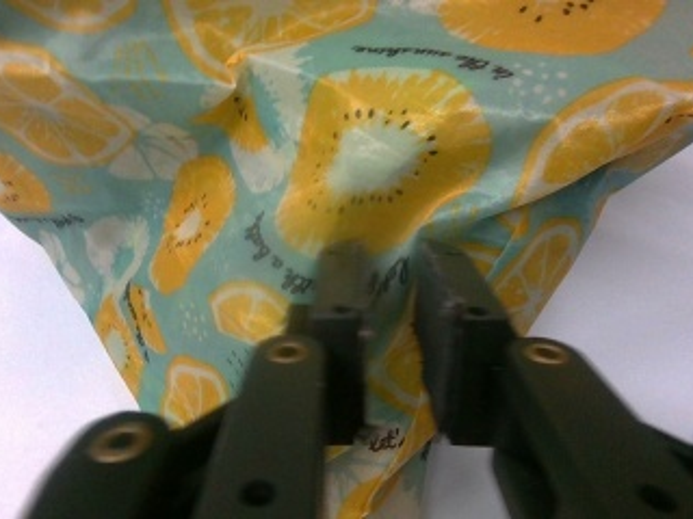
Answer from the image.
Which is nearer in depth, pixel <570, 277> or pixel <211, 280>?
pixel <211, 280>

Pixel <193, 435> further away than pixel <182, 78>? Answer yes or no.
no

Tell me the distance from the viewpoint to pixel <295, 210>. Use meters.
around 0.113 m

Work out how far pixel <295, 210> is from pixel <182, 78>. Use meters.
around 0.057 m

